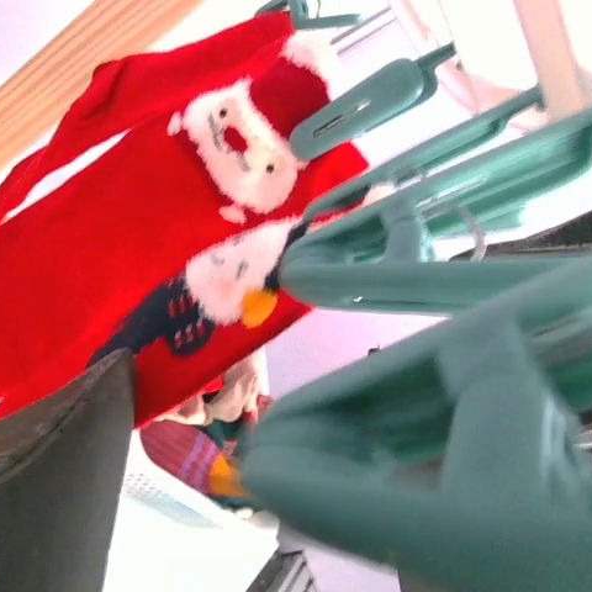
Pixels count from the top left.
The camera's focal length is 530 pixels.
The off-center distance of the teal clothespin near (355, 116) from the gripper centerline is 4.0 cm right.
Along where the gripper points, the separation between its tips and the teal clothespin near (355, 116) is 9.9 cm.
